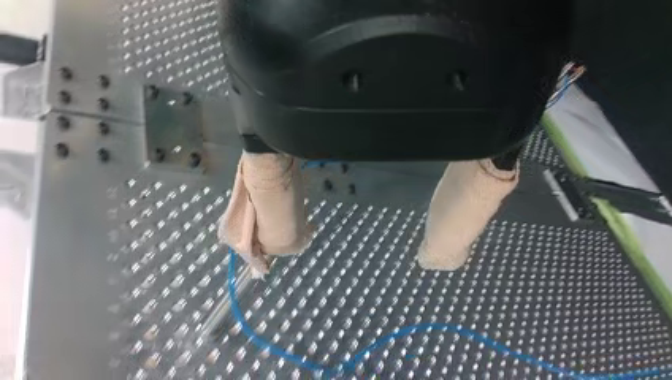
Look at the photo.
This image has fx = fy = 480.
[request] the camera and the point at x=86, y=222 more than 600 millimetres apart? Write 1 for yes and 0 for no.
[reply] 0
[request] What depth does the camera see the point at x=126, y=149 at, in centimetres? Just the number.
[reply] 41.2
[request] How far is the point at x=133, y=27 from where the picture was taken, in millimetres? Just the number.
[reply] 508
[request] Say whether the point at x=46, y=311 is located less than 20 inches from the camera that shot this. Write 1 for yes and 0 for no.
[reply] 1
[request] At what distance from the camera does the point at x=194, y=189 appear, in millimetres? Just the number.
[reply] 422
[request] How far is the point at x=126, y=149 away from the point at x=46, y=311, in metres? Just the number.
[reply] 0.155
